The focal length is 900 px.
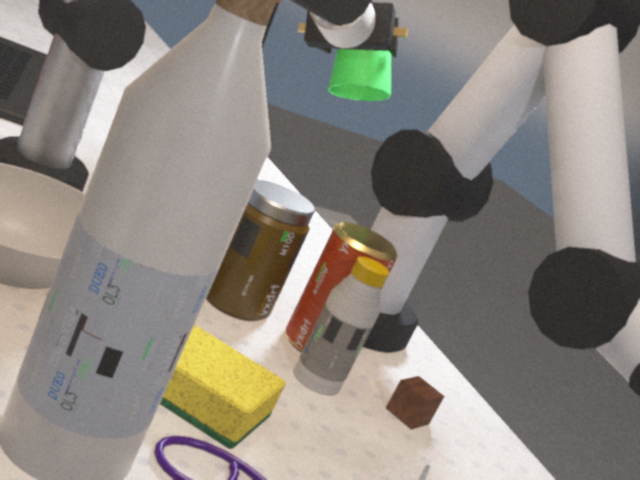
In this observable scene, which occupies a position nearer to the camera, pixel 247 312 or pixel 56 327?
pixel 56 327

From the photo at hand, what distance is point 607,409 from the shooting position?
11.100 feet

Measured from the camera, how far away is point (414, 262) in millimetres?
912

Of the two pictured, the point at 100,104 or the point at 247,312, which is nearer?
the point at 247,312

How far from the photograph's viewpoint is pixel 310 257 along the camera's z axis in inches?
43.04

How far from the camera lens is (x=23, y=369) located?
0.539 m

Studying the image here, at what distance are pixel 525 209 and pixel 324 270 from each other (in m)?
5.660

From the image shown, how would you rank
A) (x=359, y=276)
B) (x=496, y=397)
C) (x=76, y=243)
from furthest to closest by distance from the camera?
(x=496, y=397) > (x=359, y=276) > (x=76, y=243)

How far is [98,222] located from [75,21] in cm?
40.0

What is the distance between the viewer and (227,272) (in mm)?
834

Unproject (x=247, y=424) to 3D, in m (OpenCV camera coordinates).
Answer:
(-0.053, 0.134, 0.652)

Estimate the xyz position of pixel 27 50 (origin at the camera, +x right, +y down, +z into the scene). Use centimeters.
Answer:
(-44.1, -28.6, 135.2)

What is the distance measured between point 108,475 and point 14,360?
13.6cm

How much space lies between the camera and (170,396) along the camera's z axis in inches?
25.91

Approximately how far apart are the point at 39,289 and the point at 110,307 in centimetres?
27.0

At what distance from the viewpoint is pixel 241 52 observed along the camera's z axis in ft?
1.567

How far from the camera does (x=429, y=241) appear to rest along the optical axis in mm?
907
